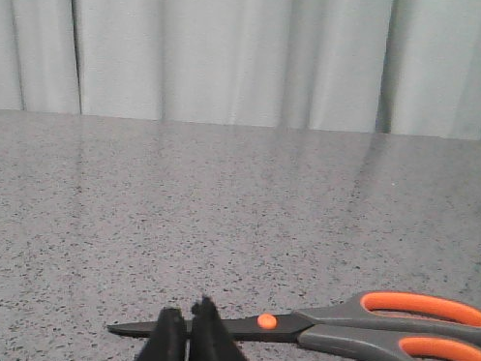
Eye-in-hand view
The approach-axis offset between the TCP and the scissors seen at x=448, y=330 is 4.5 inches.
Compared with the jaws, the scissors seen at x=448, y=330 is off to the right.
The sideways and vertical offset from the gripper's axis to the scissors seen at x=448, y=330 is 5.4 inches to the right and 3.0 inches down.
